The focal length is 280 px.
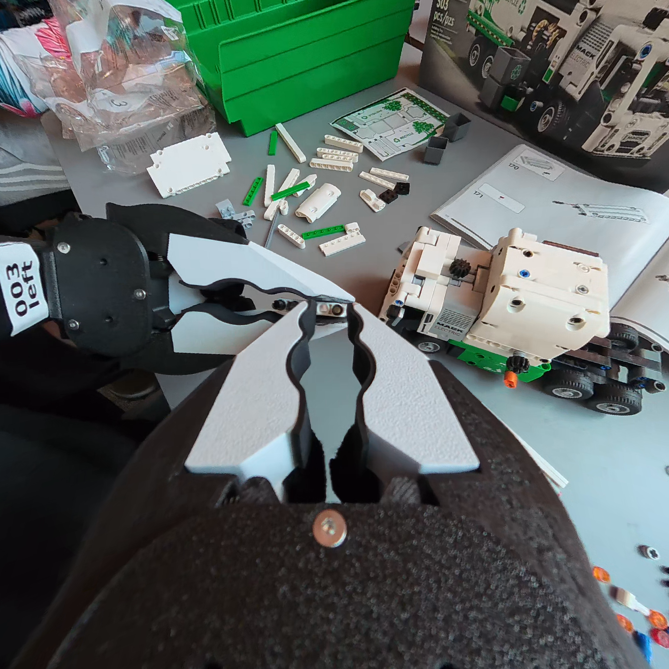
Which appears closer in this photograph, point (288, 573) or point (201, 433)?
point (288, 573)

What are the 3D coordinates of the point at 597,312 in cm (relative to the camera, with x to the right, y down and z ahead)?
(14.8, -1.3, 15.8)

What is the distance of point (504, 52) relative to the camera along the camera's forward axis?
1.094 ft

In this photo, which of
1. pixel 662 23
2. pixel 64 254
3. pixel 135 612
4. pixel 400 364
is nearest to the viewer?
pixel 135 612

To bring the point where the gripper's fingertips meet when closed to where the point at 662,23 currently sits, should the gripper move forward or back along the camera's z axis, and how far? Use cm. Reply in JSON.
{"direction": "forward", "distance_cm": 9.1}

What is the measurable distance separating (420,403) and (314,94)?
0.478 m

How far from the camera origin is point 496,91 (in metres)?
0.363

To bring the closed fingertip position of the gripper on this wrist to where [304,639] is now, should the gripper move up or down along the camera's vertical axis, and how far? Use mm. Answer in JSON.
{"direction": "down", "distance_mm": 57}

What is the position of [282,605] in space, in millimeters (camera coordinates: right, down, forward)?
(-8, 40, 41)

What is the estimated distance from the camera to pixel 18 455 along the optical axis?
0.212 meters

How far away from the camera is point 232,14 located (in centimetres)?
42.5

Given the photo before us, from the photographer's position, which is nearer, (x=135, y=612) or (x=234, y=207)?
(x=135, y=612)

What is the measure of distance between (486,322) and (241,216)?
0.279m

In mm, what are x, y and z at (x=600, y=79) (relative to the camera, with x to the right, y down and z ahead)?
(274, -263, 290)

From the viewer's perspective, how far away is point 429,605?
41 millimetres

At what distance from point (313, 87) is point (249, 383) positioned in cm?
46.4

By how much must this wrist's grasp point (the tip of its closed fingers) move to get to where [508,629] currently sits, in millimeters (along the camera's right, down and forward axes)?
(25, 56, -113)

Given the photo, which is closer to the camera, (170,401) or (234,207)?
(170,401)

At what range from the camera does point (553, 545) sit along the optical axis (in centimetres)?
5.1

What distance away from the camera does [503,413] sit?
230mm

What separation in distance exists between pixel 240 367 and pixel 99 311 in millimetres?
113

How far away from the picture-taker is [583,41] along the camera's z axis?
28.3cm

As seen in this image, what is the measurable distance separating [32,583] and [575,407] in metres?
0.399

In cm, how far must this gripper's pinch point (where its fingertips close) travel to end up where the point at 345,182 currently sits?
26.4

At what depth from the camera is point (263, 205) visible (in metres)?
0.338

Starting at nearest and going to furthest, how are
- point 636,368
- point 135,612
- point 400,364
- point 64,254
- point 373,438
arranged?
point 135,612 → point 373,438 → point 400,364 → point 64,254 → point 636,368

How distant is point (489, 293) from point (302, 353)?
0.468ft
